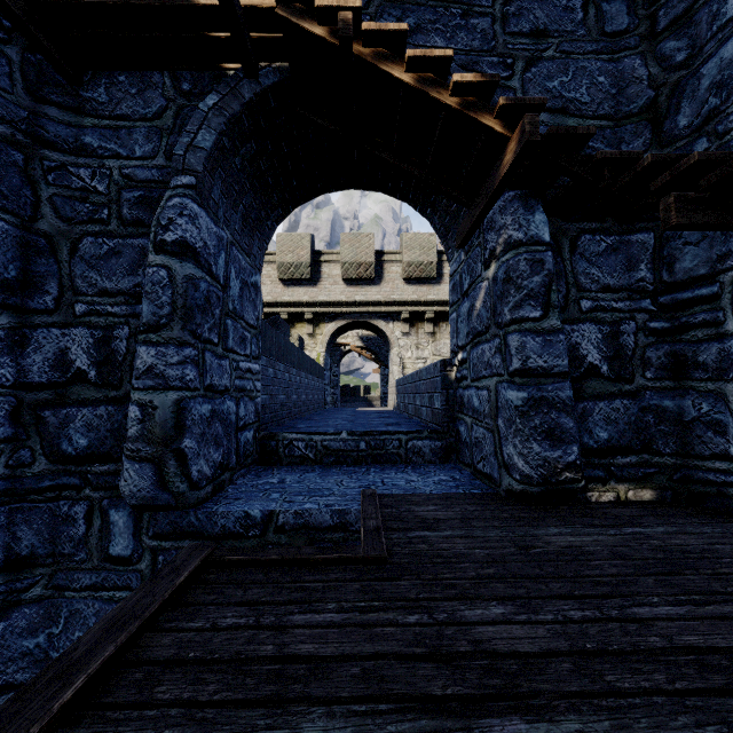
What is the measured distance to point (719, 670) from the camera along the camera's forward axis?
1.27m

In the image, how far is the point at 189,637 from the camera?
4.83 feet

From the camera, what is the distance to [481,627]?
152 cm

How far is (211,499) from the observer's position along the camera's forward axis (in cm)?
354

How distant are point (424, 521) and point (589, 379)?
6.58 feet

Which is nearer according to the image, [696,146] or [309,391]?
[696,146]

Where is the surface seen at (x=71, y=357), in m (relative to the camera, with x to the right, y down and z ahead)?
(-2.66, -0.08, 3.31)

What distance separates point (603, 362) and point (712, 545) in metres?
1.59

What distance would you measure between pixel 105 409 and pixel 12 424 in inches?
28.0

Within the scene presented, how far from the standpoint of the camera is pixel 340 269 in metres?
14.7

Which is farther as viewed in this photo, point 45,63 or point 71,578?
point 45,63

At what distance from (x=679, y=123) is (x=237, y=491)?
5439 millimetres

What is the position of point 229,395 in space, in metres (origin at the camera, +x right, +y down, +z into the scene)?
(-1.52, 0.32, 4.06)

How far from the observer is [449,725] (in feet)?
3.50

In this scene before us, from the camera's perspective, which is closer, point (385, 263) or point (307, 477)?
point (307, 477)

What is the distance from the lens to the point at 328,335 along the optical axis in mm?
15281

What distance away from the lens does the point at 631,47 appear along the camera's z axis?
3568 millimetres

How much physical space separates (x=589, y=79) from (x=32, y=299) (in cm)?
562

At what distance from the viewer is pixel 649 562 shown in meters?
2.07

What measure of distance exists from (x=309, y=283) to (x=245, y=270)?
10.6 meters

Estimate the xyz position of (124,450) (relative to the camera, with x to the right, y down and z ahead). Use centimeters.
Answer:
(-203, 70, 307)

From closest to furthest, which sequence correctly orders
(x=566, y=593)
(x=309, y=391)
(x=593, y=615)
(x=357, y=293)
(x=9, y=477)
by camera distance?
(x=593, y=615)
(x=566, y=593)
(x=9, y=477)
(x=309, y=391)
(x=357, y=293)

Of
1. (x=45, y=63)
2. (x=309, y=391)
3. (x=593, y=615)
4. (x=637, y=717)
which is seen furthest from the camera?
(x=309, y=391)
